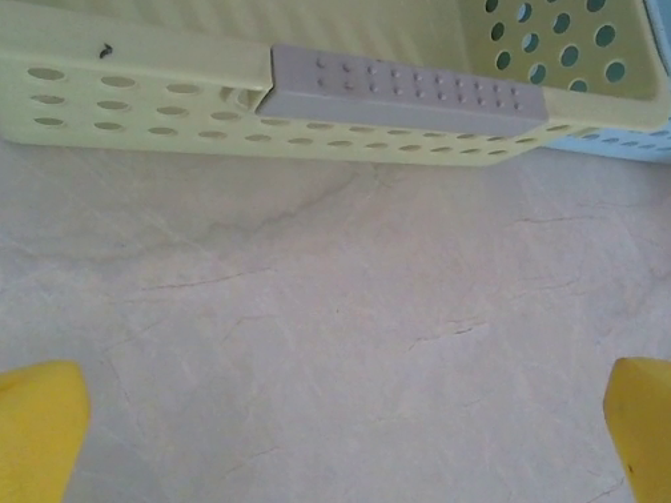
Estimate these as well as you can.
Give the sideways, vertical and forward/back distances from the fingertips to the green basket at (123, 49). 40 mm to the left / 54 mm up / 26 mm forward.
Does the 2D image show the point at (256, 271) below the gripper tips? No.
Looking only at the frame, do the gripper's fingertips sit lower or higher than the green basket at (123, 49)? Lower.
